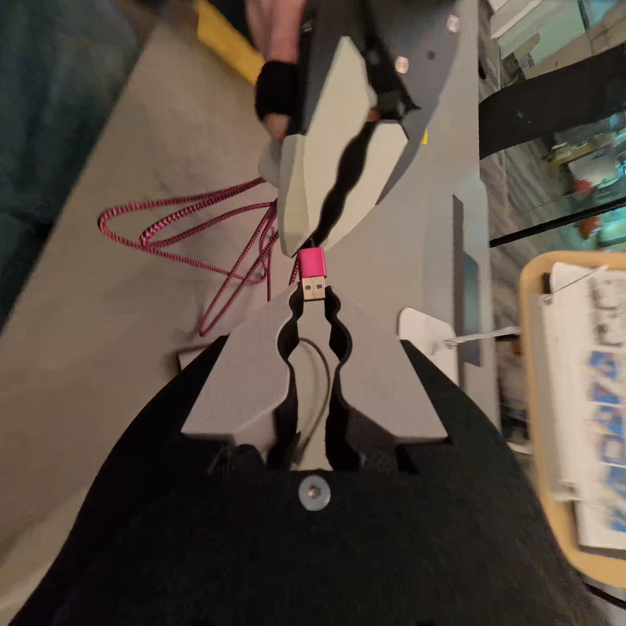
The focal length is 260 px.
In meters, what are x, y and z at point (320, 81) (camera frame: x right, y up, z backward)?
(0.003, 0.097, -0.110)

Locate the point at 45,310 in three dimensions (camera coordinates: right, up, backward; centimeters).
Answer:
(-19.1, 0.2, -18.8)

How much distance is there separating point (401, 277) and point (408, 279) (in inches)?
0.71

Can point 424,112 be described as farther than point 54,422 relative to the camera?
No

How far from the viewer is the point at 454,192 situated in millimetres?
626

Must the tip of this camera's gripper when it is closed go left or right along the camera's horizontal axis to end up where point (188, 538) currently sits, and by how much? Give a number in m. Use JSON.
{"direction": "left", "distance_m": 0.021}

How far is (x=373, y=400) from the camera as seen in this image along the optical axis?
0.237ft

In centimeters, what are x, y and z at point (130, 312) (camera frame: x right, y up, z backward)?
(-15.1, 0.0, -21.7)

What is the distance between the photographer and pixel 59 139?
0.228 metres

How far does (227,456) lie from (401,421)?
43mm

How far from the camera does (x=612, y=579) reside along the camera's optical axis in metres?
0.239

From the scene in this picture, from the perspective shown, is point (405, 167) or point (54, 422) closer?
point (405, 167)

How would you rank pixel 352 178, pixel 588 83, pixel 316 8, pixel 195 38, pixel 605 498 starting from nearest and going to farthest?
pixel 316 8, pixel 352 178, pixel 605 498, pixel 195 38, pixel 588 83

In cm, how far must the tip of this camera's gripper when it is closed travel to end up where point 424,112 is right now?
12.0

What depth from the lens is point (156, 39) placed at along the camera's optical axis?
0.259 m

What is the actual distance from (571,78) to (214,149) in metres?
1.400

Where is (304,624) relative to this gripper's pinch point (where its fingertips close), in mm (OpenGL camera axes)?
(-2, -58, 116)

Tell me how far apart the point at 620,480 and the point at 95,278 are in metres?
0.508

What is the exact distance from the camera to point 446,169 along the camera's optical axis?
24.28 inches

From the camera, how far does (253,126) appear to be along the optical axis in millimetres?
315

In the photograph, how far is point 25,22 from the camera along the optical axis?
201 mm

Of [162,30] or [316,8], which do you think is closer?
[316,8]

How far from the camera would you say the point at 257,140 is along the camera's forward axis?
0.315 metres

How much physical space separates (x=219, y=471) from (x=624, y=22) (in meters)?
5.266

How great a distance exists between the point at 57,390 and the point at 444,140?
0.820 m

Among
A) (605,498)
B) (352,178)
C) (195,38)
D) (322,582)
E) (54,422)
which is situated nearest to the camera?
(322,582)

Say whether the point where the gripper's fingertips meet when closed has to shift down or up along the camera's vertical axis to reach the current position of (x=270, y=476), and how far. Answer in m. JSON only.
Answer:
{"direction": "down", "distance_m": 0.047}
